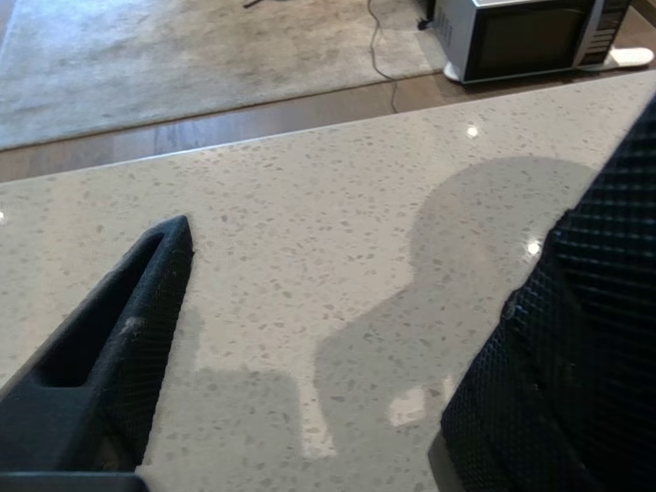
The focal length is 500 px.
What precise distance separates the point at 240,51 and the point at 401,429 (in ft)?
5.943

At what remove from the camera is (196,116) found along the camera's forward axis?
1636 millimetres

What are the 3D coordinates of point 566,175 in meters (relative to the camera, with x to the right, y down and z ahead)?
(0.127, -0.038, 0.261)

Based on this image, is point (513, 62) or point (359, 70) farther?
point (359, 70)

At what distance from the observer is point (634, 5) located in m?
1.695

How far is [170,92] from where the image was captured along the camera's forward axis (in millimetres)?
1714

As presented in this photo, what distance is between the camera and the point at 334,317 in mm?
225

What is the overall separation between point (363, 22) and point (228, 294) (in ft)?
5.833

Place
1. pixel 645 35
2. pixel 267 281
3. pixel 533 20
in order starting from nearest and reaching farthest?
1. pixel 267 281
2. pixel 533 20
3. pixel 645 35

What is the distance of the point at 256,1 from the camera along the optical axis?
1.957m

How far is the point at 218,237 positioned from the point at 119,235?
0.053 metres

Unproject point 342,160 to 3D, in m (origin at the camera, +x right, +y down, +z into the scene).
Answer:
(0.008, -0.048, 0.278)

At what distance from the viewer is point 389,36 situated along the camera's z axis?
173.2cm

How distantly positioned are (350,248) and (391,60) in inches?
61.57

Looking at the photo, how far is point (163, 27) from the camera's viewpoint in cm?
193.3

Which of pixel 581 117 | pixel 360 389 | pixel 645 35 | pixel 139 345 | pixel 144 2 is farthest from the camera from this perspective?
pixel 144 2

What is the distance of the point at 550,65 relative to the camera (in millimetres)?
1481

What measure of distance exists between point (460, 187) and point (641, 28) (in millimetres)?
1818

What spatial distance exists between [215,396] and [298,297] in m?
0.057

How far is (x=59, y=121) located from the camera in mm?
1697

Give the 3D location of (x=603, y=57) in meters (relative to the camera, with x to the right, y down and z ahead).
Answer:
(0.827, -0.566, 1.463)

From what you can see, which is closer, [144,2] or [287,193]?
[287,193]

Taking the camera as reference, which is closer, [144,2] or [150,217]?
[150,217]
